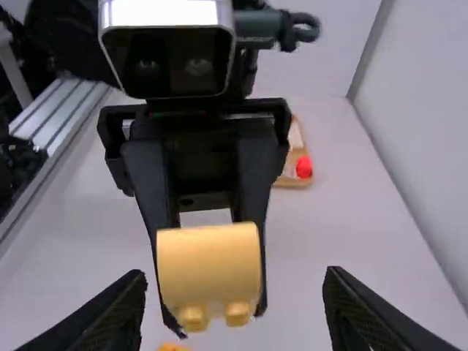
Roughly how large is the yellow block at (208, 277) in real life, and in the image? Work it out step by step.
Physical size: about 3.1 cm
Edges: (159, 282), (261, 273)
Size in pixels = sqrt((261 - 159)^2 + (282 - 273)^2) = 102 px
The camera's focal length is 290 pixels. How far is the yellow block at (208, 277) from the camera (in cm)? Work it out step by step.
Distance from the camera = focal length * physical size / size in pixels = 290 * 3.1 / 102 = 8.8 cm
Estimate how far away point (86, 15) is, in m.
0.18
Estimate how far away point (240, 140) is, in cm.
13.9
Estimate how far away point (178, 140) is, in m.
0.14
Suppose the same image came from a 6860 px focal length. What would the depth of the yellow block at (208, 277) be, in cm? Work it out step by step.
Distance from the camera = focal length * physical size / size in pixels = 6860 * 3.1 / 102 = 208.5 cm
